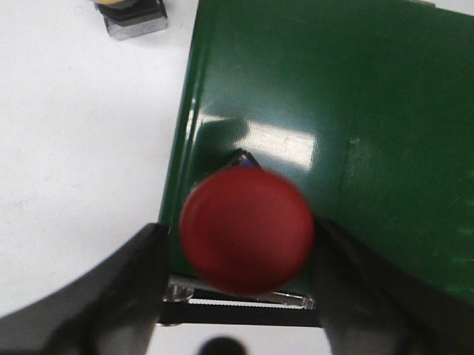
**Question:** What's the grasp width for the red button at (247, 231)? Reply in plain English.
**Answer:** In reality, the red button at (247, 231) is 3.9 centimeters wide.

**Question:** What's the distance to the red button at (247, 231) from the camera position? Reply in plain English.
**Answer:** The range from the camera to the red button at (247, 231) is 10.6 centimeters.

